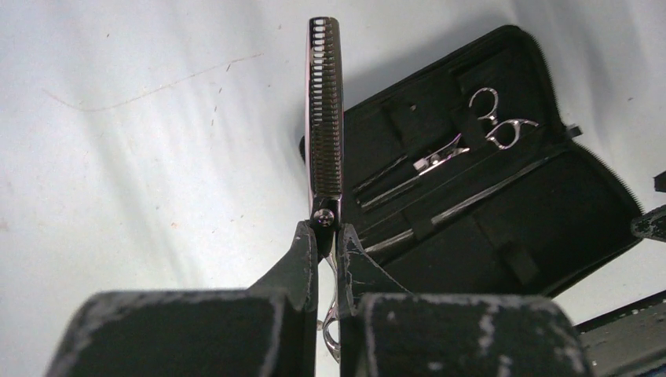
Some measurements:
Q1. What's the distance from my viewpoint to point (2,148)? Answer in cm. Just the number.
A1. 25.0

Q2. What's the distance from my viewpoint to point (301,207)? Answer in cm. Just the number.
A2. 27.6

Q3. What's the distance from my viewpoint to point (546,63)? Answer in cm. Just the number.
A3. 30.0

